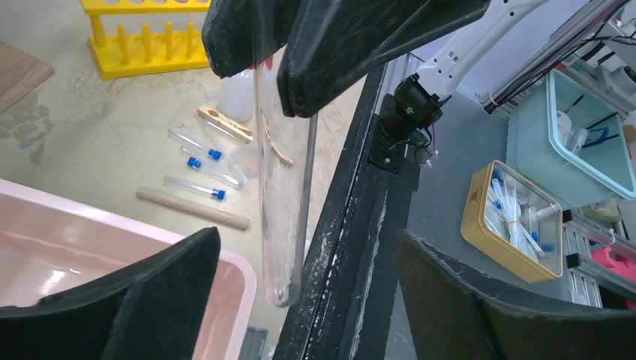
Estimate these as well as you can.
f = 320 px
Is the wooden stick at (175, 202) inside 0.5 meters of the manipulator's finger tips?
yes
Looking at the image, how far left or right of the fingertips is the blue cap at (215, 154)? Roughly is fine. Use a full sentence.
Relative to the jaws, the side-to-side position of the blue cap at (215, 154) is 6 inches to the left.
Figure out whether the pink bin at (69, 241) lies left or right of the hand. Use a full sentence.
Measured against the claw, the pink bin at (69, 241) lies left.
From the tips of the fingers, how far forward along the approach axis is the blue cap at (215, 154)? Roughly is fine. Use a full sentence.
The forward offset of the blue cap at (215, 154) from the gripper's fingertips along the approach axis is 11 inches.
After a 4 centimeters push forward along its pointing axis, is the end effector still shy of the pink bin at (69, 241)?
yes
